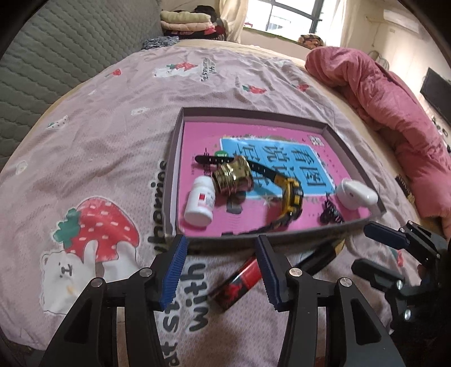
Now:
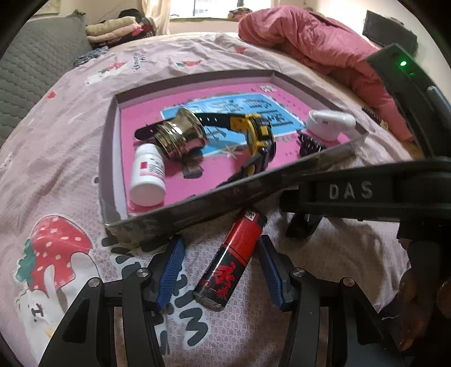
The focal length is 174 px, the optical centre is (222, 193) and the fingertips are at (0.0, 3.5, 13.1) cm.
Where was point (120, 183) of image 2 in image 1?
[175, 197]
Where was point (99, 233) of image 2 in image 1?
[148, 231]
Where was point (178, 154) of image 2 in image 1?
[228, 193]
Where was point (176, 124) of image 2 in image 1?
[233, 170]
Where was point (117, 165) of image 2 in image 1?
[175, 179]
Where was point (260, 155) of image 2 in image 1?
[287, 216]
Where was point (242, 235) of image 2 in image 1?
[254, 268]
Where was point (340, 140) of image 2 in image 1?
[359, 211]
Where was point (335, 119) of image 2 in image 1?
[360, 195]
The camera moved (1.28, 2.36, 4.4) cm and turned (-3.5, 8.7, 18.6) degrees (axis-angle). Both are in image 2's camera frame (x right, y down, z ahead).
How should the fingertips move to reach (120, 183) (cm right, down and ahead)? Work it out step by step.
In image 1: (175, 197)
Lens distortion: too large to triangulate
Depth by eye ≈ 13.3 cm
Right of the camera ≈ -8.9 cm
Down from the camera ≈ -0.9 cm
Offset = (right, down, depth) - fingertips = (-8.9, -0.9, 13.3) - (0.0, 3.5, 13.1) = (-8.9, -4.4, 0.2) cm
Would closing now pinch that exact spot? no
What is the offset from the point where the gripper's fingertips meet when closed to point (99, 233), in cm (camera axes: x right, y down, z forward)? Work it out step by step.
In image 1: (148, 231)
Lens distortion: too large to triangulate
Depth by eye ≈ 11.3 cm
Right of the camera ≈ -10.0 cm
Down from the camera ≈ 3.2 cm
Offset = (right, down, depth) - fingertips = (-10.0, 3.2, 11.3) - (0.0, 3.5, 13.1) = (-10.0, -0.3, -1.8) cm
Would closing now pinch that exact spot? no
